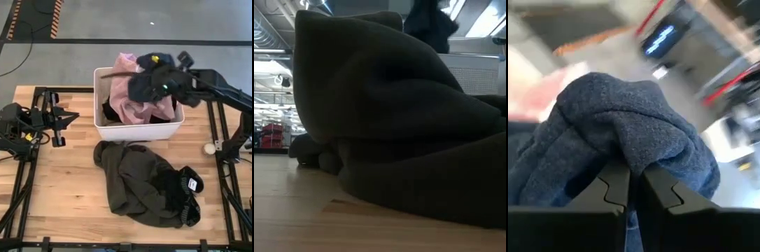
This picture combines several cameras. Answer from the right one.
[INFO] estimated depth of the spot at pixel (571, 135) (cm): 10.7
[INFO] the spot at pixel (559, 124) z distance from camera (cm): 11.2
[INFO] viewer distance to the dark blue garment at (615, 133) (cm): 10.2
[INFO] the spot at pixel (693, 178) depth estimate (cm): 11.3
